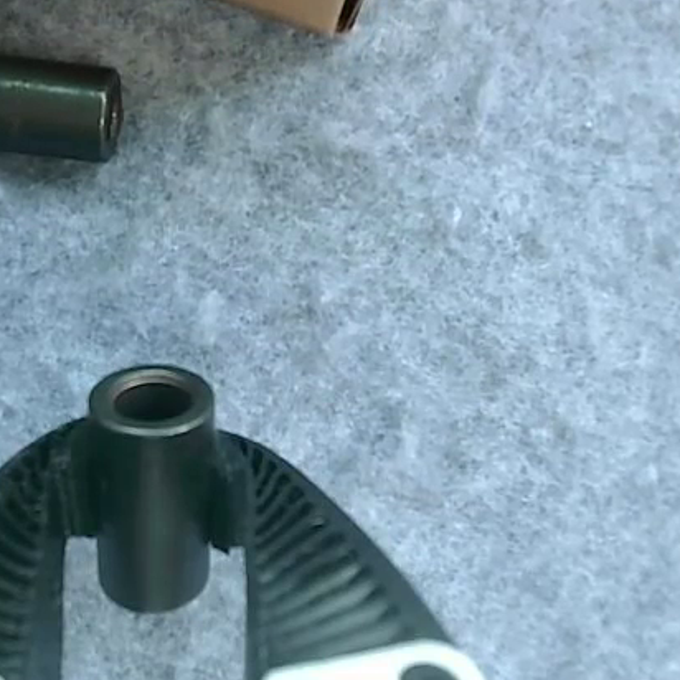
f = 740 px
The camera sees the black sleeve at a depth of 4.2in.
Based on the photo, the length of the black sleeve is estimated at 1.5in.
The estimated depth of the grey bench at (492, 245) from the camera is 5.9in.
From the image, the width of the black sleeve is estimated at 0.9in.
